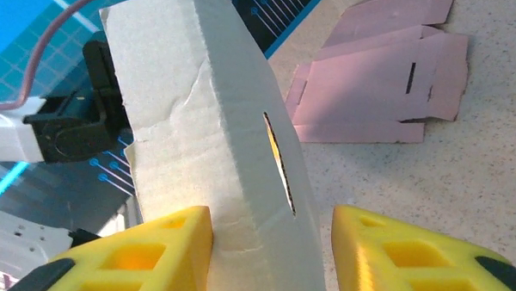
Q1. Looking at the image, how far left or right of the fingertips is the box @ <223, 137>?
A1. 1.4 centimeters to the left.

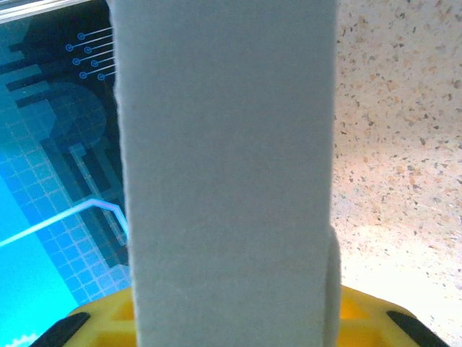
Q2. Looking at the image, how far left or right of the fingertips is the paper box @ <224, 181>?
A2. 0.3 centimeters to the left.

